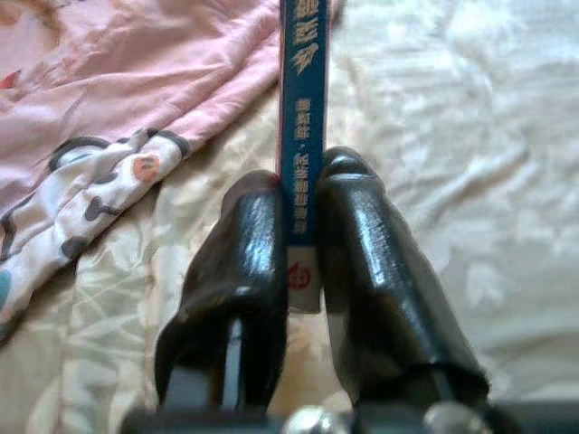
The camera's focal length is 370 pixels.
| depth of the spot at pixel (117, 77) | 376mm |
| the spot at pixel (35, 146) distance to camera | 326mm |
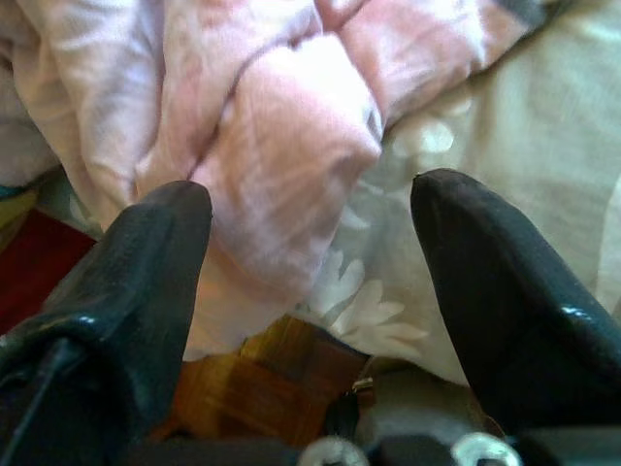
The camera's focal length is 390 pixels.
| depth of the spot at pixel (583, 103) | 124mm |
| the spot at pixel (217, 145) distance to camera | 109mm |
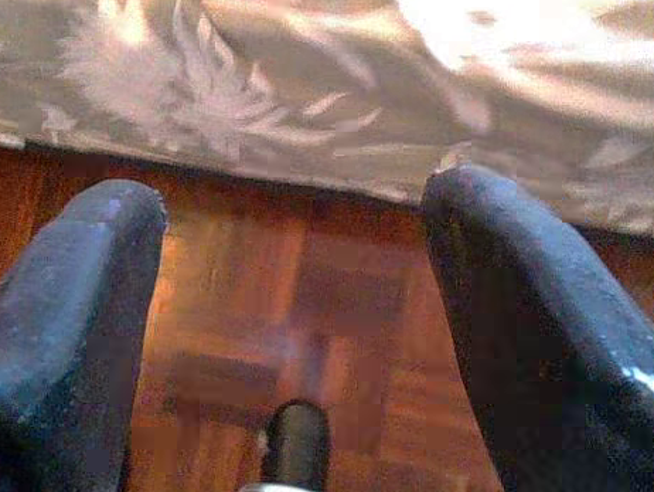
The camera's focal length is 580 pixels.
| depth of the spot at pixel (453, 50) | 275mm |
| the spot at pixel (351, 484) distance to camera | 662mm |
